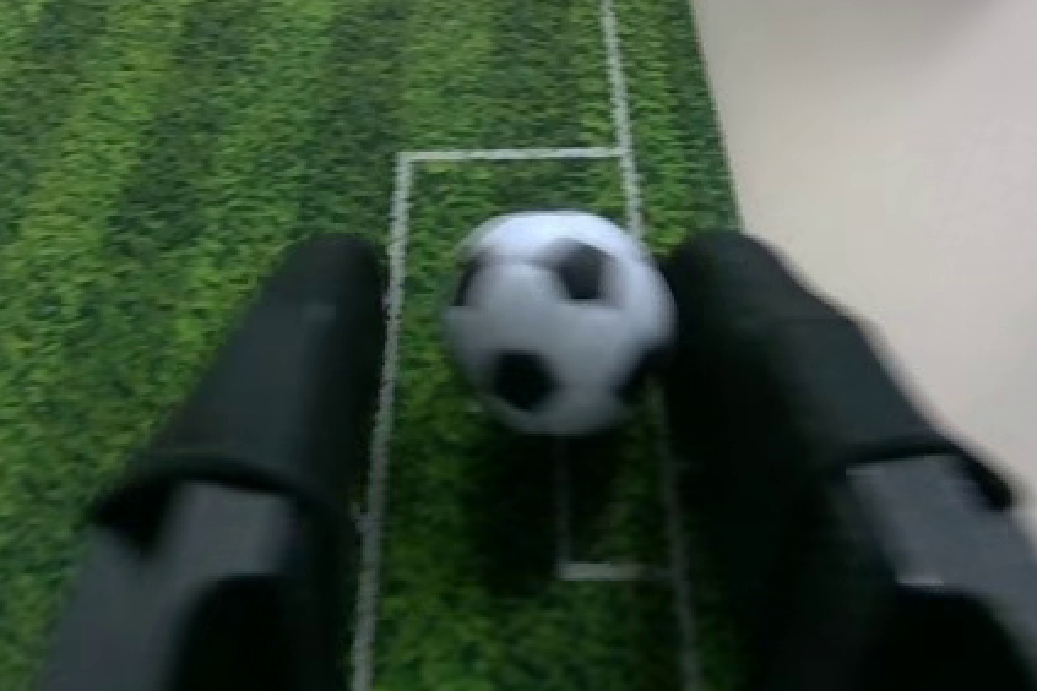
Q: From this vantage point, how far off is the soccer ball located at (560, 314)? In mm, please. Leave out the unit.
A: 97
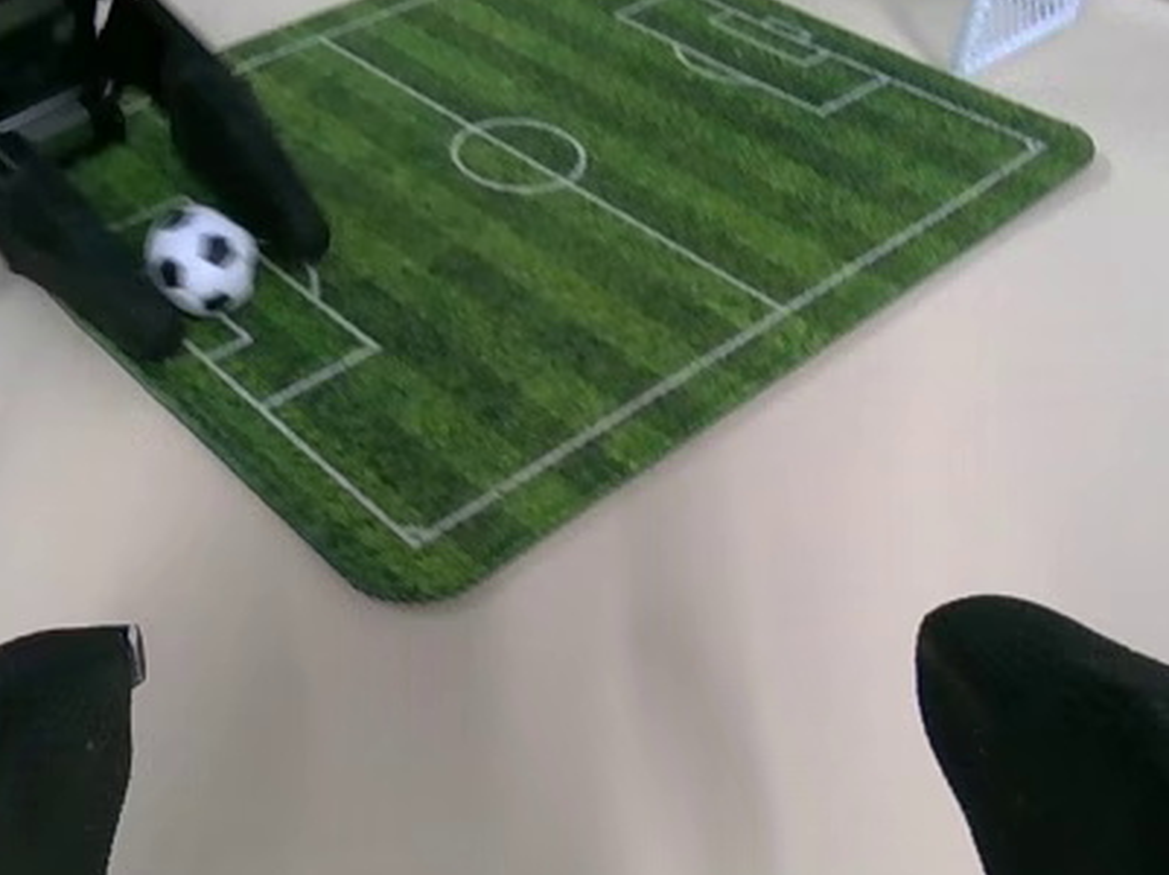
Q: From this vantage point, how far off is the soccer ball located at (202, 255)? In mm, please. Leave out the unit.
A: 251
